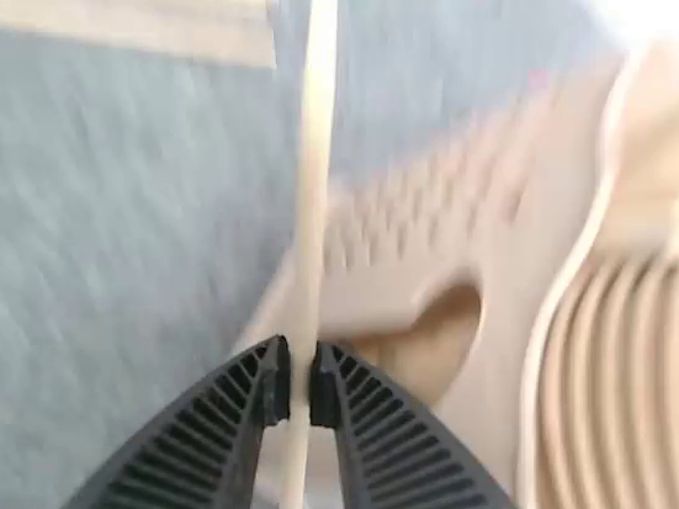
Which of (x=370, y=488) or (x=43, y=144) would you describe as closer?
(x=370, y=488)

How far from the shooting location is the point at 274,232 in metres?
0.257

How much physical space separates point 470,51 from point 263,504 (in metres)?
0.293

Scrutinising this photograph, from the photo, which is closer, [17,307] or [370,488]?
[370,488]

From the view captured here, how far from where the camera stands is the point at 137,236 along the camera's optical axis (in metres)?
0.222

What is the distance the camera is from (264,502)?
23.6 cm

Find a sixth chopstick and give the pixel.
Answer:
(317, 118)

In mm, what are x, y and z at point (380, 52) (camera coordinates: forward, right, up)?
(317, 23, 114)

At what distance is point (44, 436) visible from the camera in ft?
0.634

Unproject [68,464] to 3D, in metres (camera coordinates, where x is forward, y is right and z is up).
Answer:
(0.195, -0.096, -0.074)

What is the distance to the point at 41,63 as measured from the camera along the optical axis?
0.694 ft

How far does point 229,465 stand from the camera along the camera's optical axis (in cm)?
9.3

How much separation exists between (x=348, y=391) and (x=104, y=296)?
133 mm

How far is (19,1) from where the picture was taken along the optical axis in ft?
0.685

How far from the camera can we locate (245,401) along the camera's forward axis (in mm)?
110

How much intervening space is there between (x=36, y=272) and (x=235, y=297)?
77 millimetres

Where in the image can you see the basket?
(412, 234)

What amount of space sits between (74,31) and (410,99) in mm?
180

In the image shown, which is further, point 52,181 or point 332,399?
point 52,181
